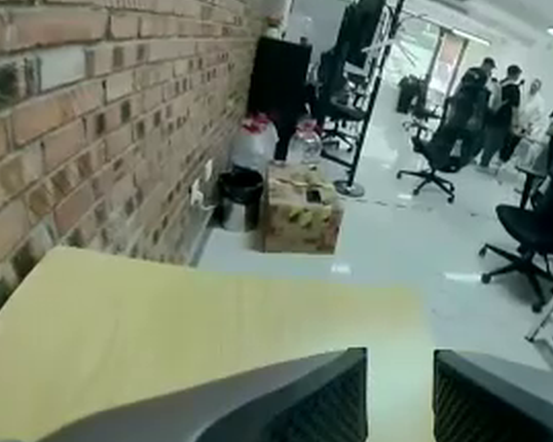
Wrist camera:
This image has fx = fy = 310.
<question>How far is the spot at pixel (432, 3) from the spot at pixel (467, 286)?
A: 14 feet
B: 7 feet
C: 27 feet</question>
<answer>A</answer>
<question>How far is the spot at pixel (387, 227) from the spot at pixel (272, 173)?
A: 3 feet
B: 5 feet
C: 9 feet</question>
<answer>A</answer>
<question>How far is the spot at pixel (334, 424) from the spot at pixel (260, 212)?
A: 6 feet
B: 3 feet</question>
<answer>A</answer>
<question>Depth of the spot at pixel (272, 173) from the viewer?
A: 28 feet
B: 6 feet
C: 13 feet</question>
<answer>B</answer>
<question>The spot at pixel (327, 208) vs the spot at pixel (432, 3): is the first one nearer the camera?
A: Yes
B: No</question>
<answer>A</answer>
